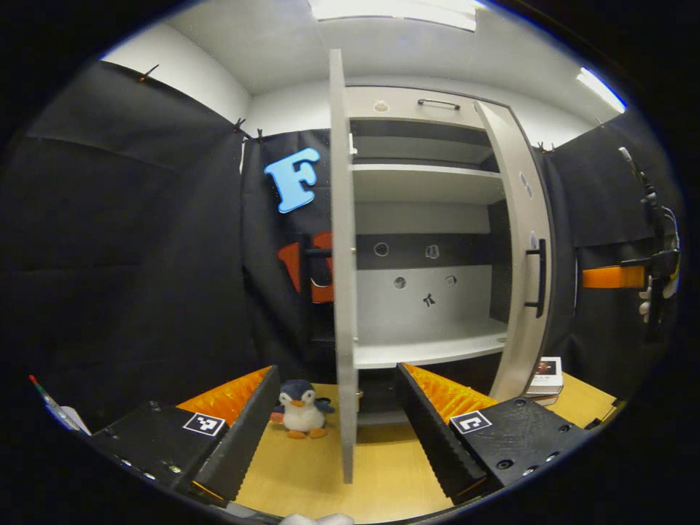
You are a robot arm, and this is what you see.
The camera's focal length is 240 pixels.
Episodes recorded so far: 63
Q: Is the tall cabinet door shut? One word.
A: No
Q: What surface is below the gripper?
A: It's a light wood-coloured tabletop.
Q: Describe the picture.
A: A fisheye view shows a black and orange gripper in front of an open, mostly empty cabinet, with a plush penguin beside it and a blue letter F on a black curtain behind.
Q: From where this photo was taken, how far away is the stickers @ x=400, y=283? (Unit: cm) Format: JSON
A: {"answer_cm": 72}
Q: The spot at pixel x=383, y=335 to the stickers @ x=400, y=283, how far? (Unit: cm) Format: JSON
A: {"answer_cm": 19}
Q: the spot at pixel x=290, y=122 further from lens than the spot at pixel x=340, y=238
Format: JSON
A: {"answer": true}
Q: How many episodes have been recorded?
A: 63 episodes
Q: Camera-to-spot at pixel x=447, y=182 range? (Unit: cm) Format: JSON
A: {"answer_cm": 52}
